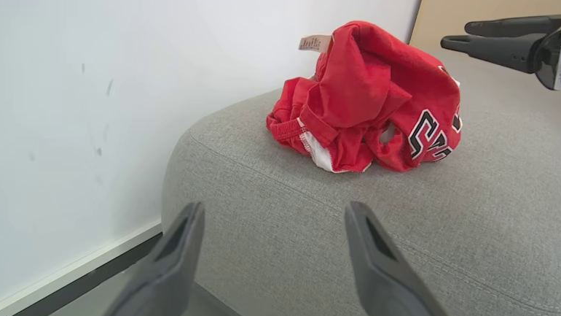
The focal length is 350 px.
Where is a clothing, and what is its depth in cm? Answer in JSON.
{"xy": [370, 114], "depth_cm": 36.1}
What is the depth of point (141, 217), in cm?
66.2
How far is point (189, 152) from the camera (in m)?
0.475
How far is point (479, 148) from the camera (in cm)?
47.3
